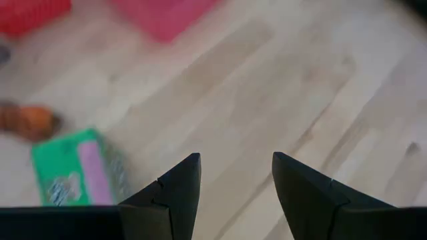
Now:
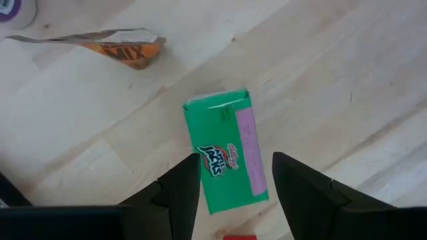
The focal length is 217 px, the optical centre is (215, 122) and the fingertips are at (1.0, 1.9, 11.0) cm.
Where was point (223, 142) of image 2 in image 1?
[64, 173]
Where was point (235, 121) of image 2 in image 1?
[76, 153]
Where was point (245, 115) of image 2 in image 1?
[88, 146]
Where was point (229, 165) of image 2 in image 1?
[71, 195]
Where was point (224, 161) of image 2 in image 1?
[66, 192]
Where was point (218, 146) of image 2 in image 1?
[61, 177]
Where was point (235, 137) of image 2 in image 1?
[76, 167]
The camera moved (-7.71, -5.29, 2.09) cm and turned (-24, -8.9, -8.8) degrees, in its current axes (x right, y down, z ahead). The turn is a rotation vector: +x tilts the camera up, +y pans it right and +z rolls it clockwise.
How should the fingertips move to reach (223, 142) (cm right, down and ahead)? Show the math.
Match in image 1: (64, 173)
Lens distortion: small
Without the rotation = (64, 173) rotated by (24, 8.9, 8.8) degrees = (110, 61)
Shift in x = 110 − 223 = -113 px
Pixels from centre = 110 − 215 = -105 px
Depth = (focal length × move right − pixels from centre × move ahead) ÷ shift = (217 × (-7.71) − (-105) × 2.09) ÷ (-113) = (-1673.07 − (-219.45)) ÷ (-113) = -1453.62 ÷ (-113) = 12.9 cm
Right of the camera = (x − centre x) × depth ÷ focal length = (223 − 215) × 12.9 ÷ 217 = 0.5 cm
Down from the camera = (y − centre y) × depth ÷ focal length = (142 − 122) × 12.9 ÷ 217 = 1.2 cm
From the fingertips = (right, down, depth) − fingertips = (0.5, 1.2, 12.9) − (1.0, 1.9, 11.0) = (-0.5, -0.7, 1.9) cm
If I closed now, would that point be between the fingertips? no
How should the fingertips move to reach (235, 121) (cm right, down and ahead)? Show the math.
Match in image 1: (76, 153)
Lens distortion: small
Without the rotation = (76, 153) rotated by (24, 8.9, 8.8) degrees = (119, 43)
Shift in x = 119 − 235 = -116 px
Pixels from centre = 119 − 215 = -96 px
Depth = (focal length × move right − pixels from centre × move ahead) ÷ shift = (217 × (-7.71) − (-96) × 2.09) ÷ (-116) = (-1673.07 − (-200.64)) ÷ (-116) = -1472.43 ÷ (-116) = 12.7 cm
Right of the camera = (x − centre x) × depth ÷ focal length = (235 − 215) × 12.7 ÷ 217 = 1.2 cm
Down from the camera = (y − centre y) × depth ÷ focal length = (121 − 122) × 12.7 ÷ 217 = -0.1 cm
From the fingertips = (right, down, depth) − fingertips = (1.2, -0.1, 12.7) − (1.0, 1.9, 11.0) = (0.2, -2.0, 1.7) cm
If I closed now, would that point be between the fingertips? no
